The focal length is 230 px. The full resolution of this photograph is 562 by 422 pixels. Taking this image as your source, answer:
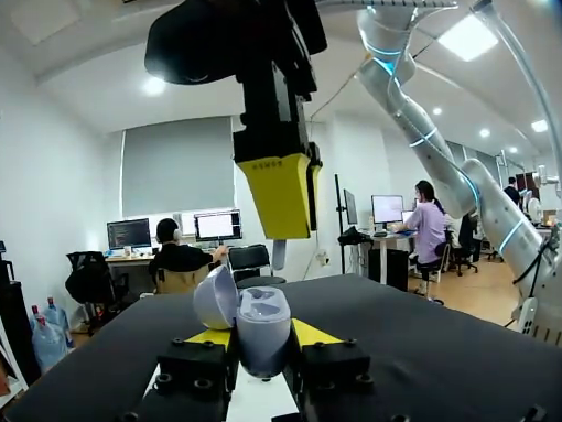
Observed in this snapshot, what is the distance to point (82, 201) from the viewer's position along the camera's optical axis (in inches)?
77.92

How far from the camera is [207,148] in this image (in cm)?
287.4

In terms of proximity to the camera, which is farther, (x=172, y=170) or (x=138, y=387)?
(x=172, y=170)

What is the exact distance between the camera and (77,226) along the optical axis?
186.0 centimetres

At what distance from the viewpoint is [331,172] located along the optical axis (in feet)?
10.455

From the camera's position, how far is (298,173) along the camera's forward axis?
0.282 ft

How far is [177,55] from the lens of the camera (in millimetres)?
106

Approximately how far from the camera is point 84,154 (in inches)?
79.77

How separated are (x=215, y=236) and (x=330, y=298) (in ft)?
7.614

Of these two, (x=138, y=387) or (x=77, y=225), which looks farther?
(x=77, y=225)

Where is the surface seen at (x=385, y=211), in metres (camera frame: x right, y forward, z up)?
(1.306, 2.710, 0.022)

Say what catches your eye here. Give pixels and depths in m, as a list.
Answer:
- lid (216,296): 0.089 m
- case (262,334): 0.085 m

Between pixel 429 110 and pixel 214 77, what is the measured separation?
3.723 metres

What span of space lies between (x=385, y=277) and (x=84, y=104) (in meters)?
3.808

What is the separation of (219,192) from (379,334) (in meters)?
2.764

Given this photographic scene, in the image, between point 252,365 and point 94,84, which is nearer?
point 252,365

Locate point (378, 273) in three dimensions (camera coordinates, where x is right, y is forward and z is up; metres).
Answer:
(1.086, 2.336, -0.666)

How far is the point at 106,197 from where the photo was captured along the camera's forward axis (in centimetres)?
252.6
